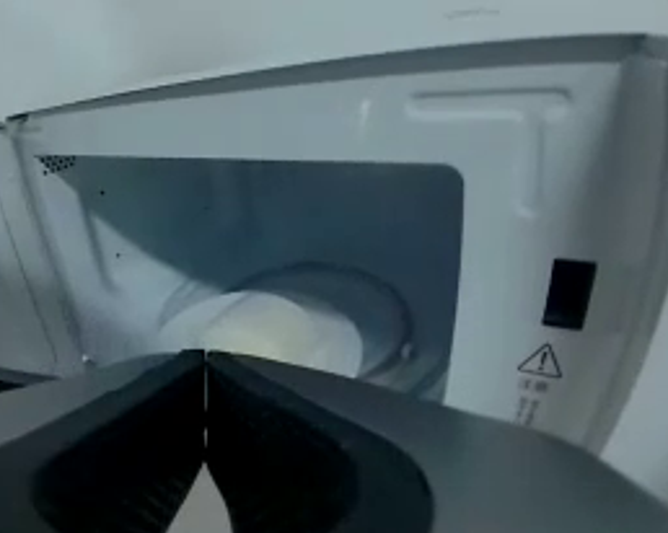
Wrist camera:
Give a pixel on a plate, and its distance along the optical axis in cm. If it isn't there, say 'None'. (288, 329), 27.8 cm
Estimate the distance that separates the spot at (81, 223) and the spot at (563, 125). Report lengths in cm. They're about 32.3 cm apart.
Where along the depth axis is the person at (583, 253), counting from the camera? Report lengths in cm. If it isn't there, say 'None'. None
